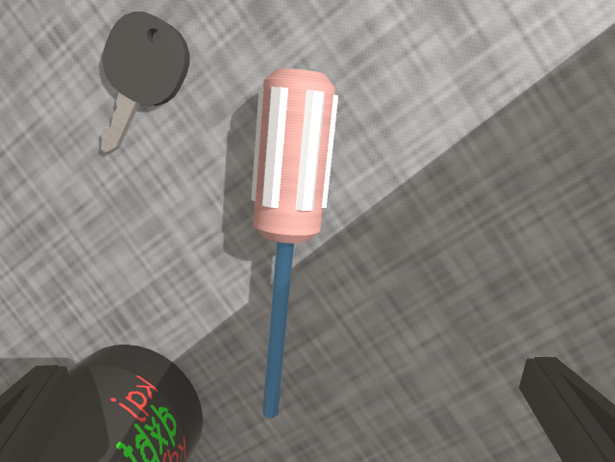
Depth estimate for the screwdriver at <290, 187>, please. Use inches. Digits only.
4.7
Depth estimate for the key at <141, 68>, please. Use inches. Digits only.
5.4
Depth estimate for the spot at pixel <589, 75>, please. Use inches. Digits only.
4.8
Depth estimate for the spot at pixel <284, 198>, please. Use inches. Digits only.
4.7
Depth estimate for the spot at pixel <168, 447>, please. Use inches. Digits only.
5.4
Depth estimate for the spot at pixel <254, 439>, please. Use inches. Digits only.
6.3
